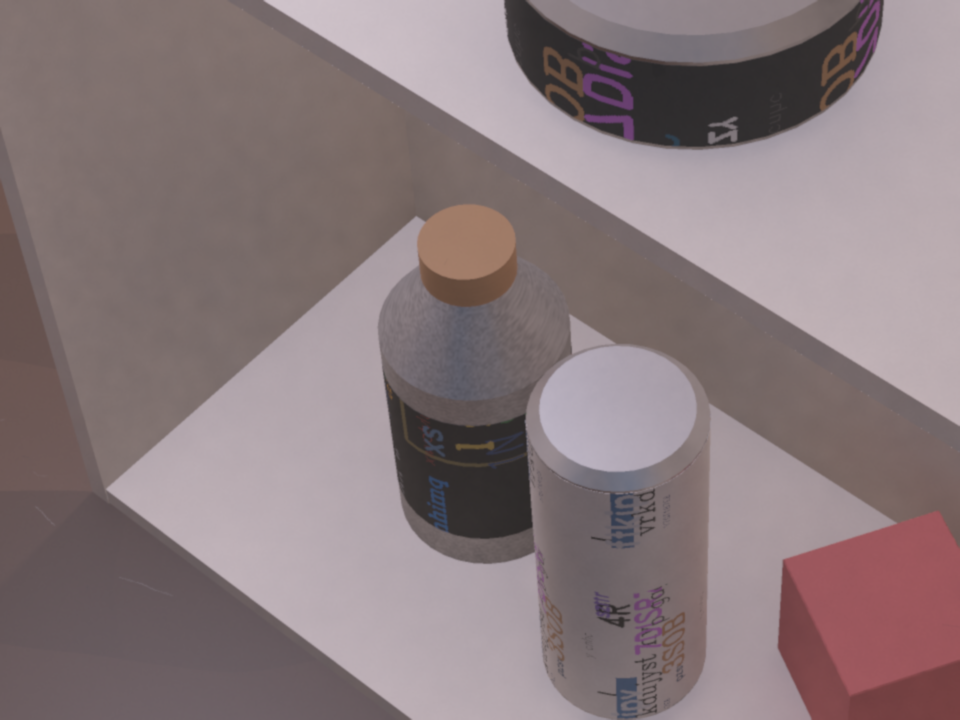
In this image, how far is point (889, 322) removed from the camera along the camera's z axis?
0.554 meters

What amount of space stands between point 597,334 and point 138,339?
167 mm

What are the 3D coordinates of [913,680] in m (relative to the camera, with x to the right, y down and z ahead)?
(0.130, 0.096, 0.803)

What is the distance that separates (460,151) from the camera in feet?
3.085

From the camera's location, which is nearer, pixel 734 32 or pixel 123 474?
pixel 734 32

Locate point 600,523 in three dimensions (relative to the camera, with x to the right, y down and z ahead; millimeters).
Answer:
(34, 47, 767)

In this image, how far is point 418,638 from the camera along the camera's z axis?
0.880 meters

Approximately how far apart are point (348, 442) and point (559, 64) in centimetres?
37.0

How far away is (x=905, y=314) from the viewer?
1.822ft

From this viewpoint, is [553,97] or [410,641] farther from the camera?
[410,641]

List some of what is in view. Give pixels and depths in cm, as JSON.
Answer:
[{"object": "can", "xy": [621, 527], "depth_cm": 76.7}]

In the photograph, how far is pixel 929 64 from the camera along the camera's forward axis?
59.9 centimetres

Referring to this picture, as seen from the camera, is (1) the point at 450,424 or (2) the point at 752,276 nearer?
(2) the point at 752,276

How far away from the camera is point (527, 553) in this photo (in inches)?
35.32

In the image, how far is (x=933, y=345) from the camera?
0.550m

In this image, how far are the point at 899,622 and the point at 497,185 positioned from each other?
0.224 metres

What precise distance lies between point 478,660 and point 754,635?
90 mm

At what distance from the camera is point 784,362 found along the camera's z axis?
882 mm
